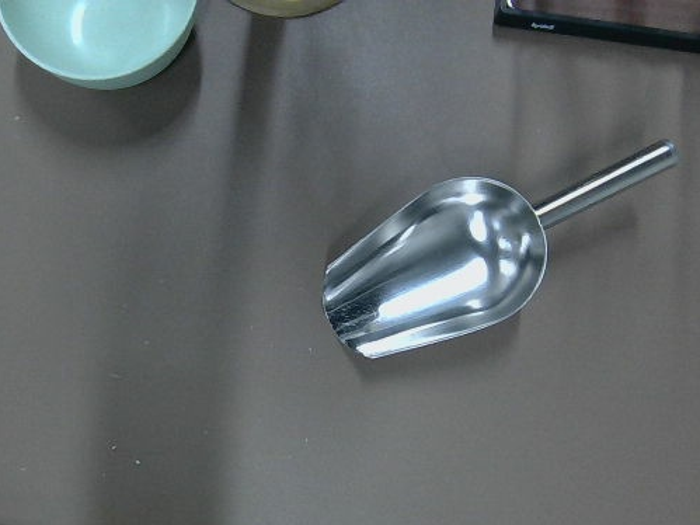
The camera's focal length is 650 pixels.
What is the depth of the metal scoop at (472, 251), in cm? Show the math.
Real size ~ 20.3 cm
Endpoints: (324, 311), (612, 196)
Size in the image = sqrt((612 - 324)**2 + (311 - 196)**2) = 310 px
Depth = focal length * real size / size in the image = 650 * 20.3 / 310 = 42.6 cm
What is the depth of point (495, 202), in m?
0.42
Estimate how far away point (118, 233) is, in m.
0.47
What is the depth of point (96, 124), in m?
0.47
